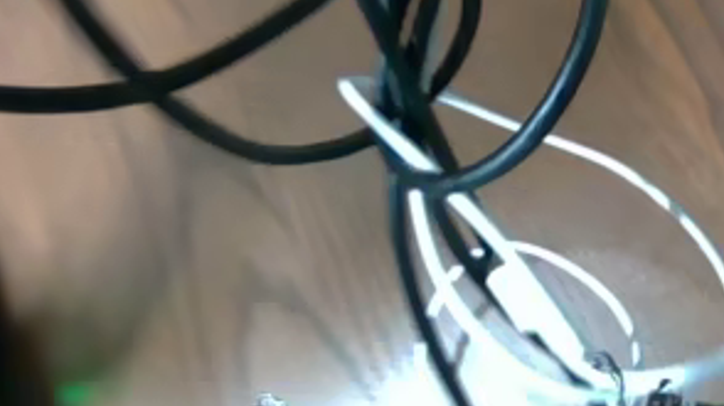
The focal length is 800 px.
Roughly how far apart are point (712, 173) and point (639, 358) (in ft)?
0.265

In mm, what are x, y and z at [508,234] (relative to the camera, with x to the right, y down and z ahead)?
(66, 14, 351)

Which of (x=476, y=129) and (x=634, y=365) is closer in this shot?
(x=634, y=365)

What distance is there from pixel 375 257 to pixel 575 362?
0.352 ft

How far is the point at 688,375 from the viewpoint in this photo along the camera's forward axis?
304 mm

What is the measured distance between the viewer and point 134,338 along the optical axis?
0.450 meters

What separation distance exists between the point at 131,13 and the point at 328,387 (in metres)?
0.262

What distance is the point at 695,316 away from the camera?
0.306 m

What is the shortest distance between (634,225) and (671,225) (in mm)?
15

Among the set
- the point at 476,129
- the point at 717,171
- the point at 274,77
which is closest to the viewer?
the point at 717,171

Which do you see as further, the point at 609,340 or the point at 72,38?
the point at 72,38

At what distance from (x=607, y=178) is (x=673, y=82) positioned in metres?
0.049

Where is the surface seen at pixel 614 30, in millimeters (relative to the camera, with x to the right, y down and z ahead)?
(112, -76, 343)

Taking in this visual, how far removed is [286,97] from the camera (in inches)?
16.78

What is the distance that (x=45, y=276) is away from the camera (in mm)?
492

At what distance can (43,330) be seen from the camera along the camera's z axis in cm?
48.6

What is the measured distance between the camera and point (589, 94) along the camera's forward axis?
34.3 centimetres

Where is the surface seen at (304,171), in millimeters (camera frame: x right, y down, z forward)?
(-28, -16, 413)

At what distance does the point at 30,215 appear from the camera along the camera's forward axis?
50.8 centimetres

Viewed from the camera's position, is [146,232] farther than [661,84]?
Yes

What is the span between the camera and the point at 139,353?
0.447 meters

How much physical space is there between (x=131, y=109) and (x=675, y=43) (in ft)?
1.011

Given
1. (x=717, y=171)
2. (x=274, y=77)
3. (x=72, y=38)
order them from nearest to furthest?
(x=717, y=171)
(x=274, y=77)
(x=72, y=38)
